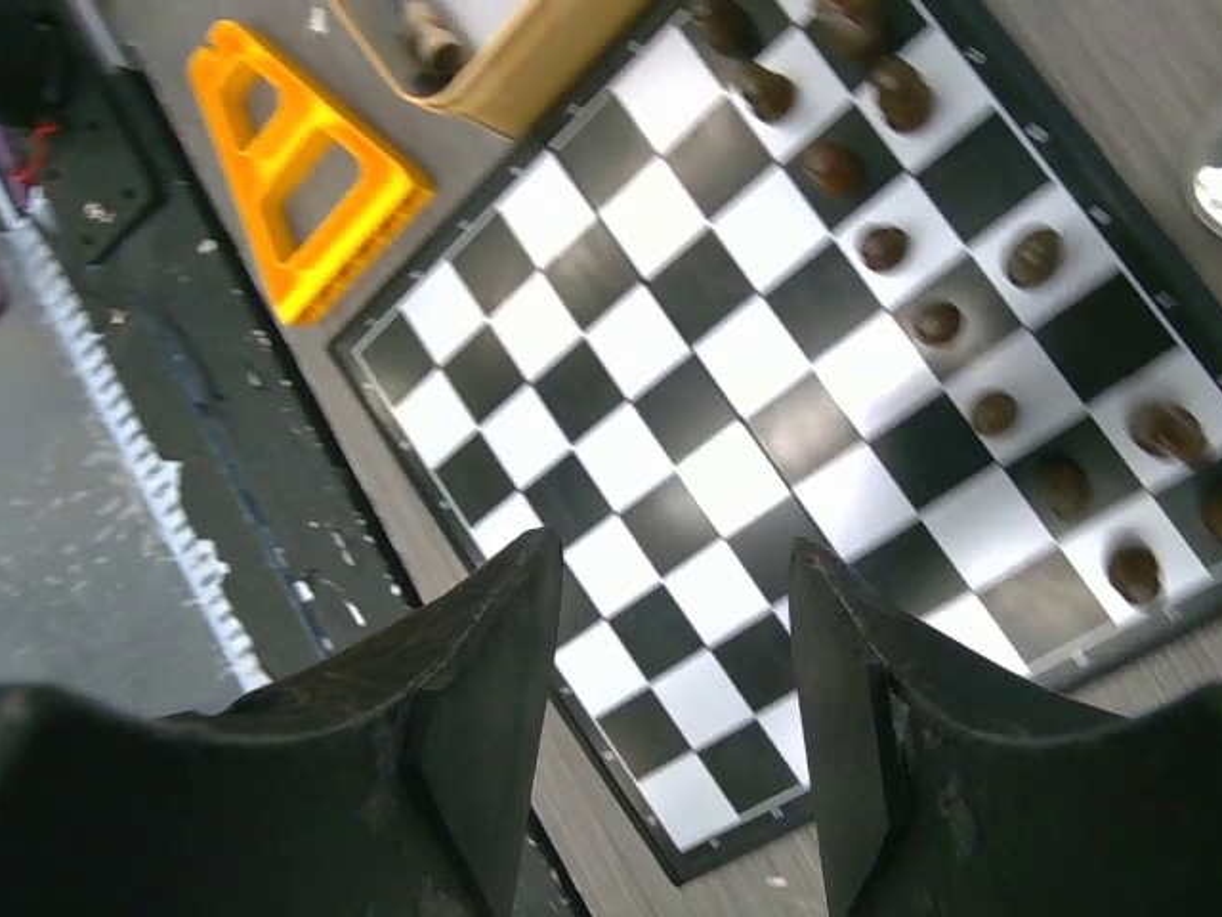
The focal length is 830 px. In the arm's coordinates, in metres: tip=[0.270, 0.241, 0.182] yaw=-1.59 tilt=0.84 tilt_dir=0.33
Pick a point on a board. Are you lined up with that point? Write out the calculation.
Board: at (638, 363)
Going straight down, the gripper lands at: (831, 463)
Gap right in the image ≈ -0.075 m
Gap up in the image ≈ 0.035 m
Image right, in the arm's axes = (cos(yaw), sin(yaw)) = (cos(-1.59), sin(-1.59)) = (-0.019, -1.000)
Image up, in the arm's axes = (-sin(yaw), cos(yaw)) = (1.000, -0.019)
Move = gap right × image right + gap up × image up = -0.075 × (-0.019, -1.000) + 0.035 × (1.000, -0.019) = (0.036, 0.074) m
New position = tip + move = (0.270, 0.241) + (0.036, 0.074) = (0.306, 0.315) m
Length of the move = √(0.036² + 0.074²) = 0.082 m
Lined up (within 0.02 m)? 0.082 ≥ 0.02, so no
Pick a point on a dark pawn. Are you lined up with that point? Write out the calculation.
Dark pawn: at (898, 81)
Going straight down, the gripper lands at: (831, 463)
Gap right in the image ≈ 0.021 m
Gap up in the image ≈ 0.123 m
Image right, in the arm's axes = (cos(yaw), sin(yaw)) = (cos(-1.59), sin(-1.59)) = (-0.019, -1.000)
Image up, in the arm's axes = (-sin(yaw), cos(yaw)) = (1.000, -0.019)
Move = gap right × image right + gap up × image up = 0.021 × (-0.019, -1.000) + 0.123 × (1.000, -0.019) = (0.123, -0.023) m
New position = tip + move = (0.270, 0.241) + (0.123, -0.023) = (0.393, 0.218) m
Length of the move = √(0.123² + (-0.023)²) = 0.125 m
Lined up (within 0.02 m)? 0.125 ≥ 0.02, so no
